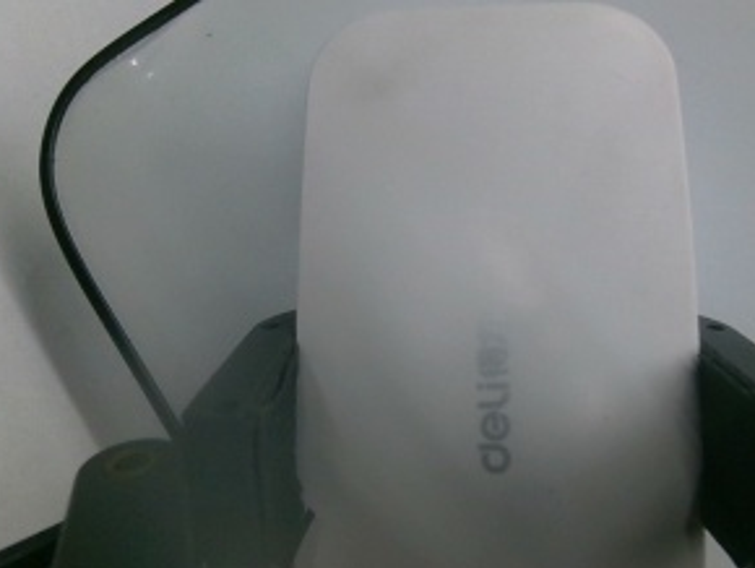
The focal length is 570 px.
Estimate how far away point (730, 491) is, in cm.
7.5
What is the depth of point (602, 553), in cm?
7.4
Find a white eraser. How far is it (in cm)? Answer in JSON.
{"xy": [498, 337], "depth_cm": 7.8}
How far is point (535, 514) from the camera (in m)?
0.075
